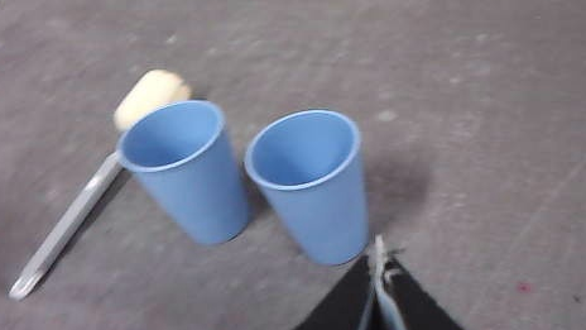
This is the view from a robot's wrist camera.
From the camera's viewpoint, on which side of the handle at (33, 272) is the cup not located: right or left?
left

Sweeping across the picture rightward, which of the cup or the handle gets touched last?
the cup

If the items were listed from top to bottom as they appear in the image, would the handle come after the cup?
yes

